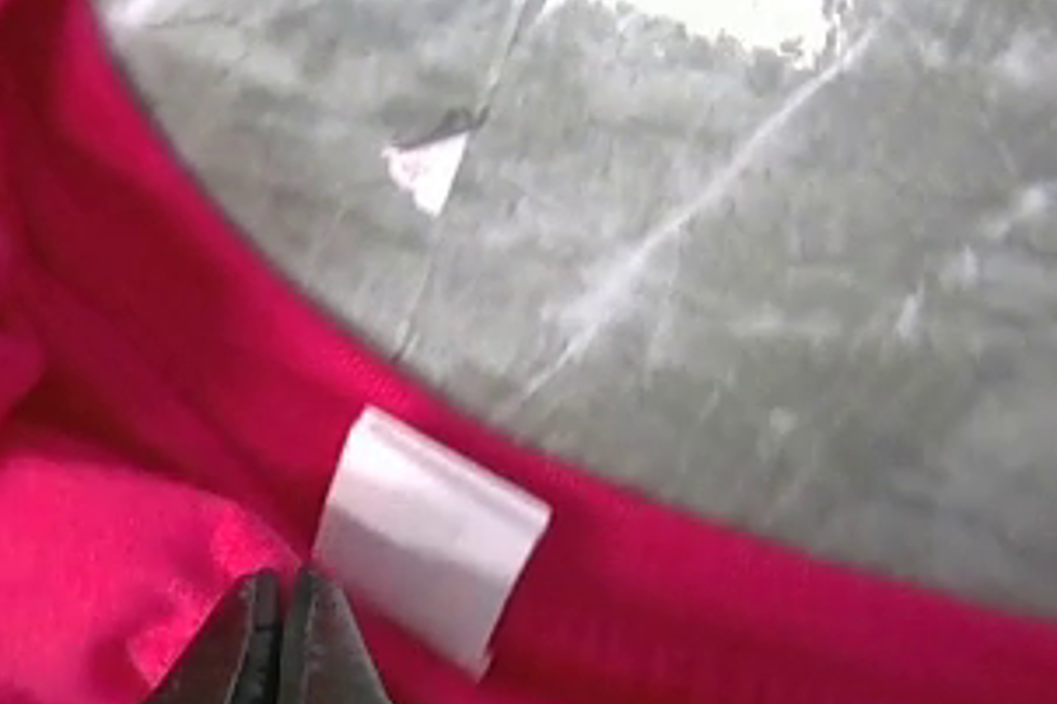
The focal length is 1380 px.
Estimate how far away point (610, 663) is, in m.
0.161
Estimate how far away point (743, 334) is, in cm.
15.7
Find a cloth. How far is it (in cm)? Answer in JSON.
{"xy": [15, 404], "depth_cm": 16.9}
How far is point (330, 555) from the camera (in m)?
0.168
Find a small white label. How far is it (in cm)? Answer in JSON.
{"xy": [428, 537], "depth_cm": 16.2}
